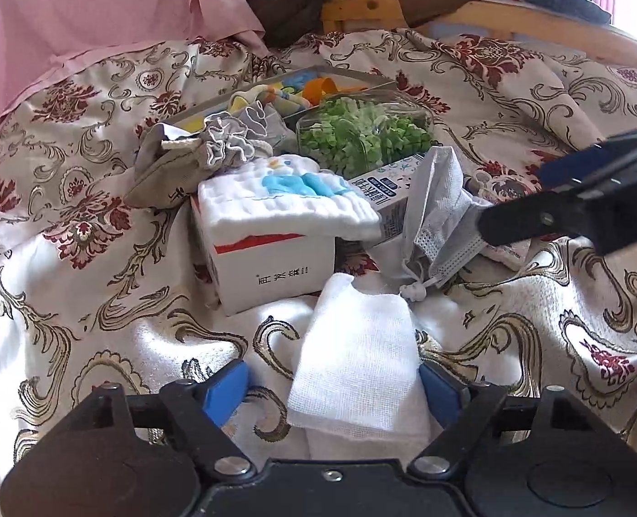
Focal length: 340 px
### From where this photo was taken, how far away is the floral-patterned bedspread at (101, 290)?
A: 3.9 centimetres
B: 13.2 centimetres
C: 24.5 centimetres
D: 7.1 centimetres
C: 24.5 centimetres

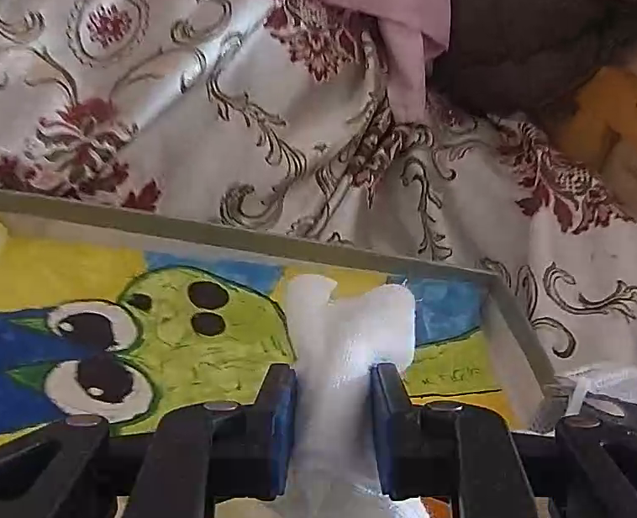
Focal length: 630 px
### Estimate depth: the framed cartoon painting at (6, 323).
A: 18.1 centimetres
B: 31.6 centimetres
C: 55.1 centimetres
B: 31.6 centimetres

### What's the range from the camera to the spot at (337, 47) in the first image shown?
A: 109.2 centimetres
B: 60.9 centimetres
B: 60.9 centimetres

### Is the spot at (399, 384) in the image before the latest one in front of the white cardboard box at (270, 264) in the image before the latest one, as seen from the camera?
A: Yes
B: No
A: Yes

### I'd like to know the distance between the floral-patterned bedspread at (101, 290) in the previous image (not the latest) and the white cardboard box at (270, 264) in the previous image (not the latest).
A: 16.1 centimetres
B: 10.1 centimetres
A: 16.1 centimetres

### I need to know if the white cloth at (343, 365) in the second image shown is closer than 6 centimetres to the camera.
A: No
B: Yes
A: No

